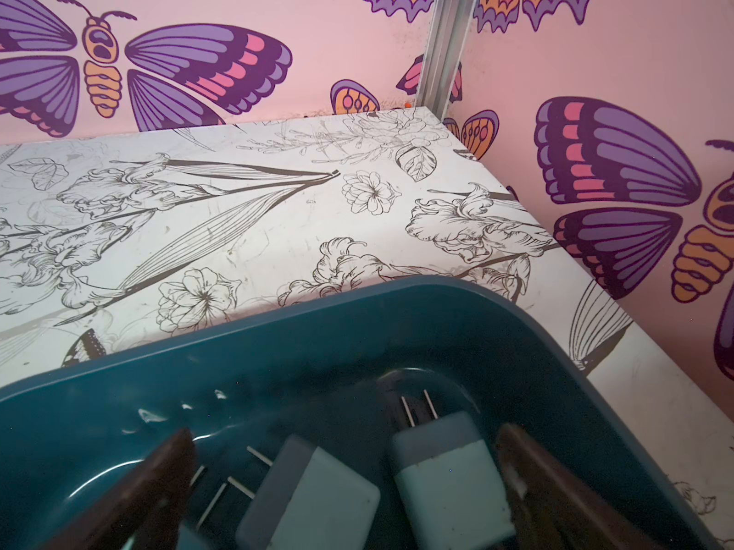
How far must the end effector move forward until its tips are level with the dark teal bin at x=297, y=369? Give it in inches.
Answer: 2.3 in.
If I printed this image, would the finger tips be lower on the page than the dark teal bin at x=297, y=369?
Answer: Yes.
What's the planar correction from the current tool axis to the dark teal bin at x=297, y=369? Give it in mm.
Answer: Left by 27 mm, then down by 27 mm.
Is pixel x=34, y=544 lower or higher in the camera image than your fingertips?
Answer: Lower.
